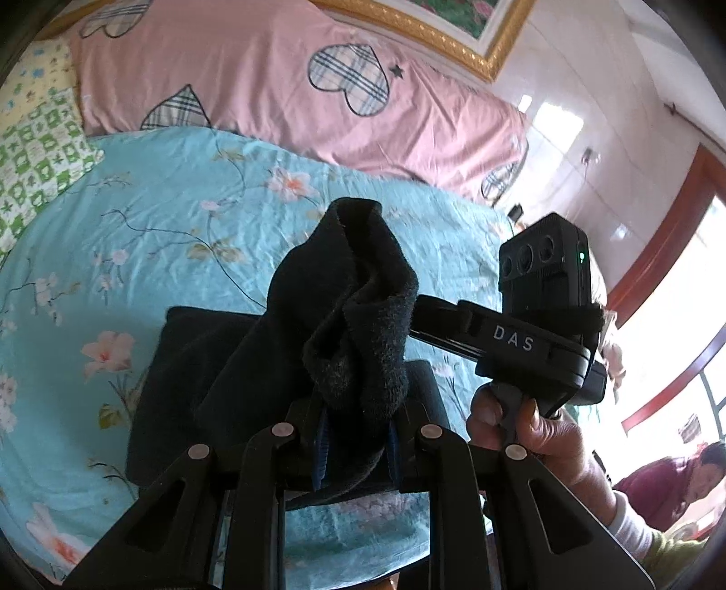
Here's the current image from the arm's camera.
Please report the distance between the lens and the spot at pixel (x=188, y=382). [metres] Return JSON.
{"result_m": 0.166}
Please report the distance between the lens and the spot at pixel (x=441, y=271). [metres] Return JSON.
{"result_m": 0.455}
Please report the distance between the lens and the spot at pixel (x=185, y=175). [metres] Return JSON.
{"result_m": 0.393}
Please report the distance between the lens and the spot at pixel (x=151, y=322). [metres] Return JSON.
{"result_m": 0.234}
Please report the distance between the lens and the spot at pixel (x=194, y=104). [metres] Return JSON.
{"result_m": 0.391}
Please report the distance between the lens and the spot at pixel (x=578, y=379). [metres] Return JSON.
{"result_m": 0.098}
